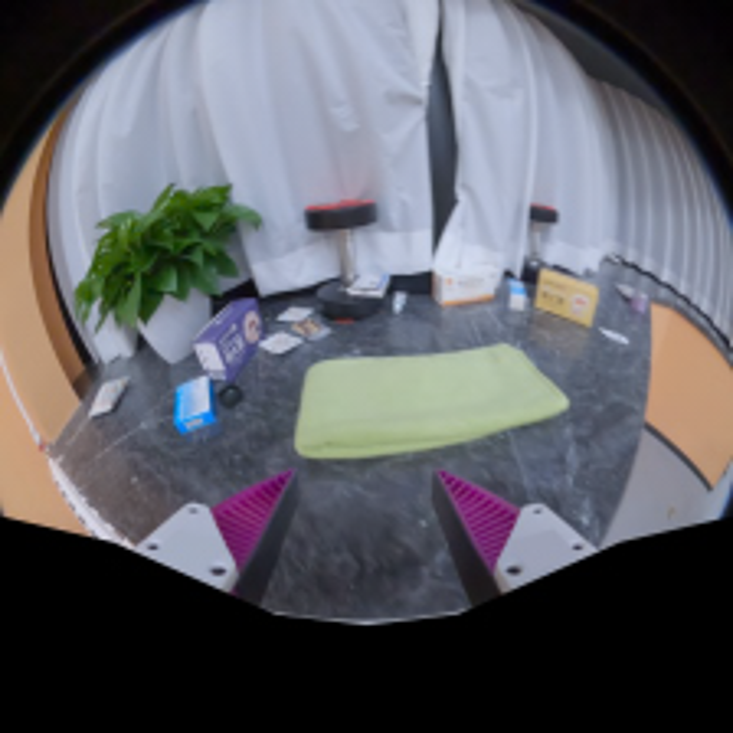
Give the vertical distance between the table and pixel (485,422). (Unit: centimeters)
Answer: 2.6 cm
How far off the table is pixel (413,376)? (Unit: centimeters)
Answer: 2.6 cm
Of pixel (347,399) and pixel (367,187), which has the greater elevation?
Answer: Pixel (367,187)
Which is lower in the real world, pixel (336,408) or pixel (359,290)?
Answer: Pixel (336,408)
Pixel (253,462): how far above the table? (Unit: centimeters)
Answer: 0.0 cm
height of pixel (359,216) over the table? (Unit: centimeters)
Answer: 23.7 cm
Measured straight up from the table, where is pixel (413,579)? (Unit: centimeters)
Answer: 0.0 cm
